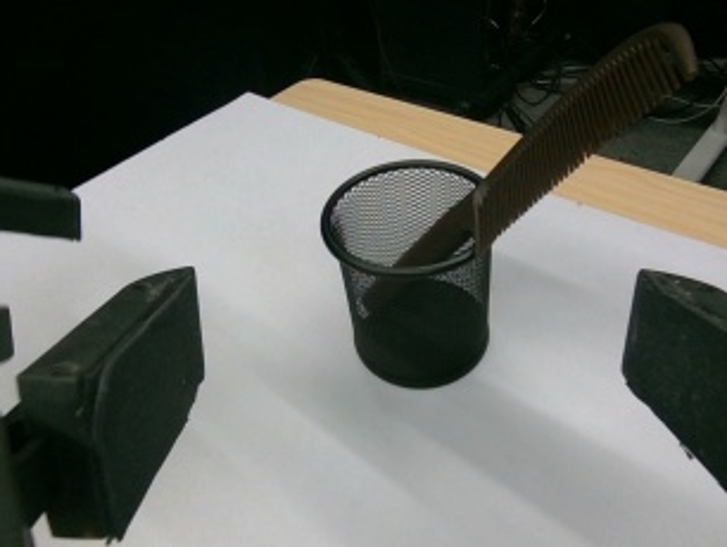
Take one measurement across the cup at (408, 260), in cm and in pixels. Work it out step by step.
True size ≈ 12.6 cm
Endpoints: (394, 162), (426, 386)
Size in pixels = √((426 - 394)² + (386 - 162)²) = 226 px
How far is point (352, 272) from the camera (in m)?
0.245
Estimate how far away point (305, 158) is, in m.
0.485
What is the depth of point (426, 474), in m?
0.260
